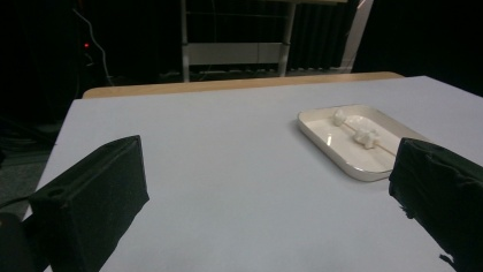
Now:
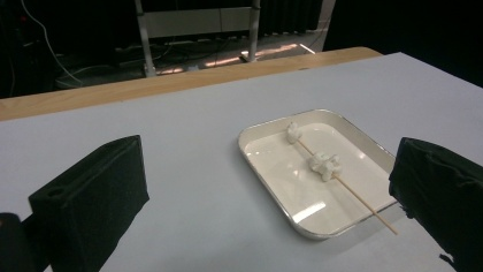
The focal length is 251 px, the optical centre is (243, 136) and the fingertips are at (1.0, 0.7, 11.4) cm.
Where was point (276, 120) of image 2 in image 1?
[324, 109]
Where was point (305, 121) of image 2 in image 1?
[347, 113]
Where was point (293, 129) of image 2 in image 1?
[339, 114]
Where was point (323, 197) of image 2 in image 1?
[367, 158]
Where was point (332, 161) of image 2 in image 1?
[374, 132]
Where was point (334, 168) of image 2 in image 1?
[375, 138]
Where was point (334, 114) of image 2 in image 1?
[370, 108]
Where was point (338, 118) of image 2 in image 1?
[374, 111]
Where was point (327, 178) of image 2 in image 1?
[369, 145]
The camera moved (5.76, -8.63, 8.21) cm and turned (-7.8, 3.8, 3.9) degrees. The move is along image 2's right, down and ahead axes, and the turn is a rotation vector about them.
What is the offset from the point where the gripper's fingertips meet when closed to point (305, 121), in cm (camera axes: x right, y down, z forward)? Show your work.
Same point in image 1: (347, 113)
Lens distortion: small
Without the rotation = (347, 113) rotated by (7.8, -3.8, -3.9) degrees = (327, 72)
Shift in y = 72 − 121 = -49 px
Pixels from centre = 72 − 136 = -64 px
Depth = (focal length × move down − pixels from centre × move ahead) ÷ shift = (251 × (-8.63) − (-64) × 8.21) ÷ (-49) = (-2166.13 − (-525.44)) ÷ (-49) = -1640.69 ÷ (-49) = 33.5 cm
Right of the camera = (x − centre x) × depth ÷ focal length = (305 − 243) × 33.5 ÷ 251 = 8.3 cm
Down from the camera = (y − centre y) × depth ÷ focal length = (121 − 136) × 33.5 ÷ 251 = -2.0 cm
Offset = (right, down, depth) − fingertips = (8.3, -2.0, 33.5) − (1.0, 0.7, 11.4) = (7.3, -2.7, 22.1) cm
Between the fingers? no
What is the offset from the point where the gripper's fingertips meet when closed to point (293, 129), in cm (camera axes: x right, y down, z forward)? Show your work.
Same point in image 1: (339, 114)
Lens distortion: small
Without the rotation = (339, 114) rotated by (7.8, -3.8, -3.9) degrees = (319, 74)
Shift in y = 74 − 129 = -55 px
Pixels from centre = 74 − 136 = -62 px
Depth = (focal length × move down − pixels from centre × move ahead) ÷ shift = (251 × (-8.63) − (-62) × 8.21) ÷ (-55) = (-2166.13 − (-509.02)) ÷ (-55) = -1657.11 ÷ (-55) = 30.1 cm
Right of the camera = (x − centre x) × depth ÷ focal length = (293 − 243) × 30.1 ÷ 251 = 6.0 cm
Down from the camera = (y − centre y) × depth ÷ focal length = (129 − 136) × 30.1 ÷ 251 = -0.8 cm
Offset = (right, down, depth) − fingertips = (6.0, -0.8, 30.1) − (1.0, 0.7, 11.4) = (5.0, -1.5, 18.7) cm
Between the fingers? no
